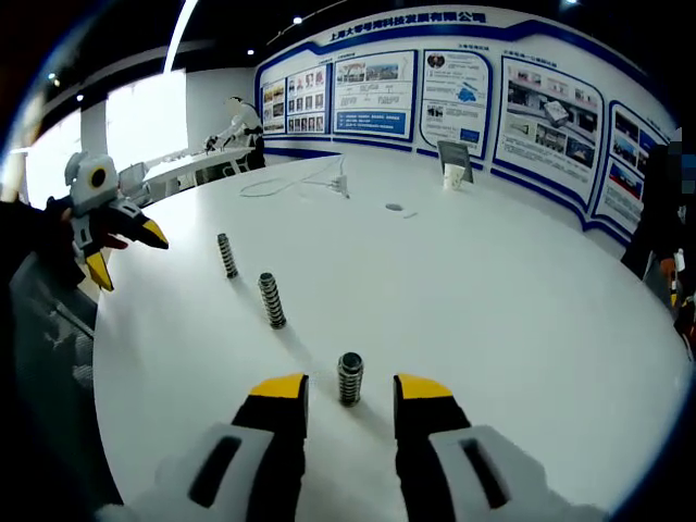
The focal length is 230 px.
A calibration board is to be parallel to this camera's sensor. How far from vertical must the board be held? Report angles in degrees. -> 34 degrees
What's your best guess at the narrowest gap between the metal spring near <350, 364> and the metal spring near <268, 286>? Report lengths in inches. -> 3.5 inches
